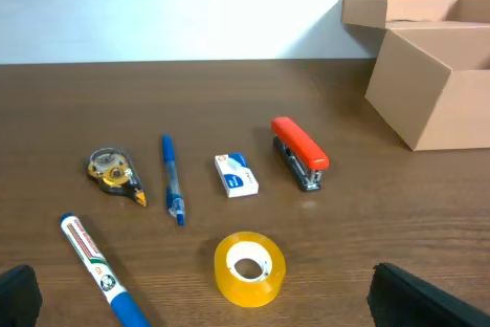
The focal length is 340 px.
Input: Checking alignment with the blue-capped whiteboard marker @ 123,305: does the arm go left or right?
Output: left
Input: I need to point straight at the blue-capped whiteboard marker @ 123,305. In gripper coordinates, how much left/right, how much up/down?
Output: left by 60 mm; down by 123 mm
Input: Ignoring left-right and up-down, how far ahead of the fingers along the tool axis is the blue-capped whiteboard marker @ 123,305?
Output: about 98 mm
